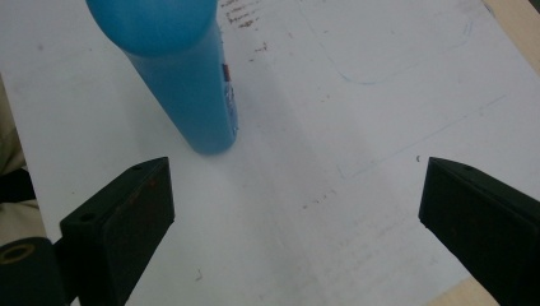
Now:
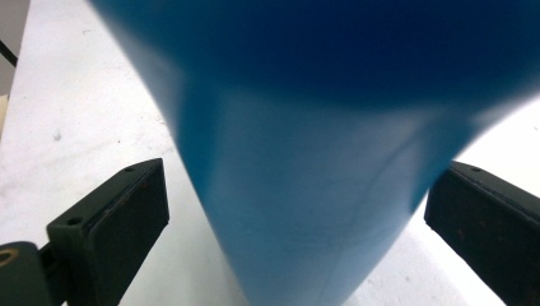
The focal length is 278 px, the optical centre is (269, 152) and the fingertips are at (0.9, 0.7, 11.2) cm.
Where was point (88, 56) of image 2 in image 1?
out of view
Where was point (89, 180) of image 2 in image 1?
[77, 78]
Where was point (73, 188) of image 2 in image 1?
[67, 84]
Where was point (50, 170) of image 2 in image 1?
[44, 72]
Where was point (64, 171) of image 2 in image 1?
[56, 73]
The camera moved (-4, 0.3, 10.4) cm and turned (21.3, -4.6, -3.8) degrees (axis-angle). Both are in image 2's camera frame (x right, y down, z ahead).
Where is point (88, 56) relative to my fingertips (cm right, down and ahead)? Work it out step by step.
Same point in image 1: out of view, so can't triangulate
Estimated depth: about 26.9 cm
Right of the camera: about -17.7 cm
Down from the camera: about -9.4 cm
From the fingertips = (right, down, depth) - fingertips = (-17.7, -9.4, 26.9) - (0.9, 0.7, 11.2) = (-18.6, -10.1, 15.7) cm
Between the fingers? no
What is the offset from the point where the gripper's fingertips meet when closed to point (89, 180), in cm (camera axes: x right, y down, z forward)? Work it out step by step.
Same point in image 1: (77, 78)
Lens distortion: small
Corrected for the turn = (77, 78) rotated by (-21.3, 4.6, 3.8) degrees = (116, 173)
Disparity in x = 116 - 89 = 27 px
Pixels from centre = 116 - 269 = -153 px
Depth = (focal length * move right - pixels from centre * move ahead) / disparity = (278 * (-4) - (-153) * 10.4) / 27 = (-1112 - (-1591.2)) / 27 = 479.2 / 27 = 17.7 cm
Right of the camera = (x - centre x) * depth / focal length = (89 - 269) * 17.7 / 278 = -11.5 cm
Down from the camera = (y - centre y) * depth / focal length = (180 - 152) * 17.7 / 278 = 1.8 cm
From the fingertips = (right, down, depth) - fingertips = (-11.5, 1.8, 17.7) - (0.9, 0.7, 11.2) = (-12.4, 1.1, 6.5) cm
Between the fingers? no
